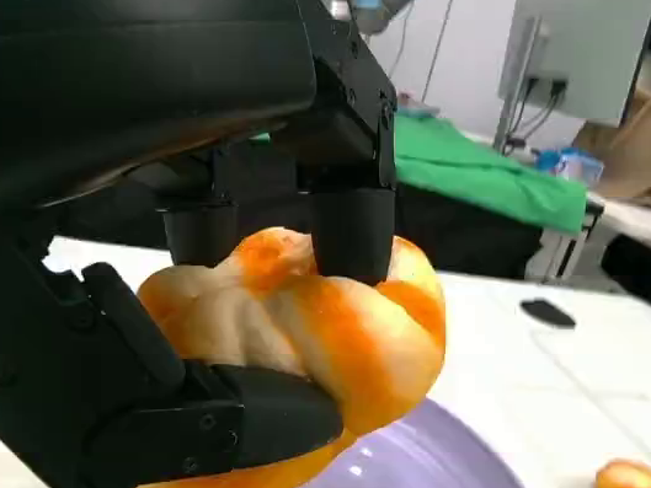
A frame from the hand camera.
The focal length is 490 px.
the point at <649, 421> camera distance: 0.38 metres
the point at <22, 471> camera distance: 0.22 metres
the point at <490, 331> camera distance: 0.48 metres
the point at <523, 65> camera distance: 1.26 metres
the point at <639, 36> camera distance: 0.94 metres
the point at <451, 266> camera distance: 0.78 metres
